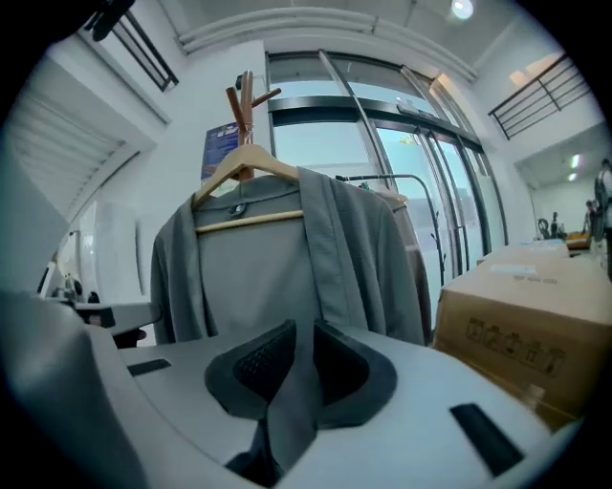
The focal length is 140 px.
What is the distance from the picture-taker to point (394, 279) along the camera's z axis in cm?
17.2

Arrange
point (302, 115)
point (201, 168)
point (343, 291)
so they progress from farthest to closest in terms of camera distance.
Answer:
point (302, 115)
point (201, 168)
point (343, 291)

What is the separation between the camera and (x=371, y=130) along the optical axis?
1.129 meters

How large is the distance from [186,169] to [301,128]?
1124mm

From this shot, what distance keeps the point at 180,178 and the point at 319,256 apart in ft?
3.952

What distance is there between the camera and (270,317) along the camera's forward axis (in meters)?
0.182

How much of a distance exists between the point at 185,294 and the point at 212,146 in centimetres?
108.0

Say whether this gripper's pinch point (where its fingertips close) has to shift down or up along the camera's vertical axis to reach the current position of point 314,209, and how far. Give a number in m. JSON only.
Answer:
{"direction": "up", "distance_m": 0.105}

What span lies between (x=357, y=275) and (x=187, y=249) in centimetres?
26.8

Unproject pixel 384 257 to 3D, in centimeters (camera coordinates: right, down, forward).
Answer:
(10.4, 1.2, 17.8)

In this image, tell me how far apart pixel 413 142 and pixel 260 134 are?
1.707 meters

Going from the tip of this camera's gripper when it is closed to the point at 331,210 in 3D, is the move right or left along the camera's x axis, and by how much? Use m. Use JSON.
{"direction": "right", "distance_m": 0.040}

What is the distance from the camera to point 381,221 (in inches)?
7.04

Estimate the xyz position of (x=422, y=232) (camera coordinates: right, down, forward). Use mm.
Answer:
(1074, -147, 1124)

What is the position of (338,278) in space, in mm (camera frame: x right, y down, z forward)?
(40, 37, 173)

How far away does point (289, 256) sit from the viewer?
19.1 cm

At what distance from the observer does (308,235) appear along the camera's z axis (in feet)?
0.601

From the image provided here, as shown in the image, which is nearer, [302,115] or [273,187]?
[273,187]

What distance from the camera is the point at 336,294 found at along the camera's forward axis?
0.172m

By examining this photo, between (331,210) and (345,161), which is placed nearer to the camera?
(331,210)

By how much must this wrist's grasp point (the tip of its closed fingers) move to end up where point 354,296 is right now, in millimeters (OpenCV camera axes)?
(66, 7, 62)

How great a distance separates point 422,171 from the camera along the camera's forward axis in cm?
123.6

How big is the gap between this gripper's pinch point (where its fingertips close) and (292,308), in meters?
0.080

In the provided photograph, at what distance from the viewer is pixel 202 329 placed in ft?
0.602

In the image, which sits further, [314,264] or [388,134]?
[388,134]

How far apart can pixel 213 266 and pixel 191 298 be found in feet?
0.234

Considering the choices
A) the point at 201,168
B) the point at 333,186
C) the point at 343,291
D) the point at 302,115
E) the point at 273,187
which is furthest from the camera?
the point at 302,115
